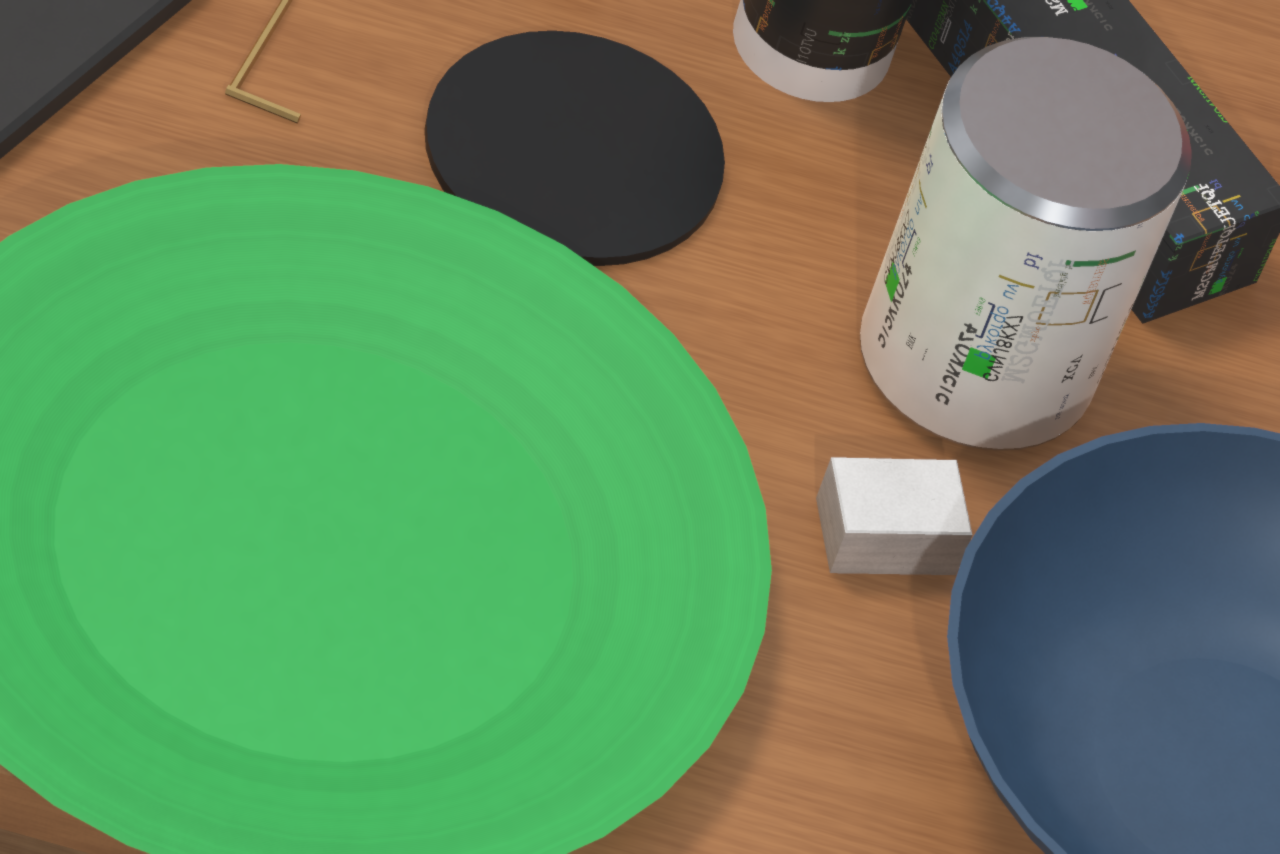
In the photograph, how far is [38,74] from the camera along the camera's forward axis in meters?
1.348

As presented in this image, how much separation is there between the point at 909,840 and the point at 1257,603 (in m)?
0.140

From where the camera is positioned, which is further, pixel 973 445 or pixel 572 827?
pixel 973 445

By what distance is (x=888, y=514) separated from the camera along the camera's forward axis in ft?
4.246

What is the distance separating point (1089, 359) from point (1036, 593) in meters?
0.077

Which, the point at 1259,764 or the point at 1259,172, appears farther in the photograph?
the point at 1259,172

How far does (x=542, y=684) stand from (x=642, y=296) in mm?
155

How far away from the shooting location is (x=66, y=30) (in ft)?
4.466

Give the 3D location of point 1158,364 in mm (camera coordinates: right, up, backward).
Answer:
(160, 19, -1380)

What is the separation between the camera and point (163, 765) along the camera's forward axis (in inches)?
47.38

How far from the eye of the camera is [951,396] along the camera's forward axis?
1.324 metres

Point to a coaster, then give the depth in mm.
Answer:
(577, 143), 1385 mm

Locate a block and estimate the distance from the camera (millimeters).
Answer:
(893, 516), 1294 millimeters

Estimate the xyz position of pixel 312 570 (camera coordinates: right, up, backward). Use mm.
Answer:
(-92, -41, -1262)

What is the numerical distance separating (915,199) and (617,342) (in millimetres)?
98

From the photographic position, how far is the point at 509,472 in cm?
129.8

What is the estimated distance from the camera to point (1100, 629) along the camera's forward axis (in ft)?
4.264

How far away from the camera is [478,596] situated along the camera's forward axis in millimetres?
1268
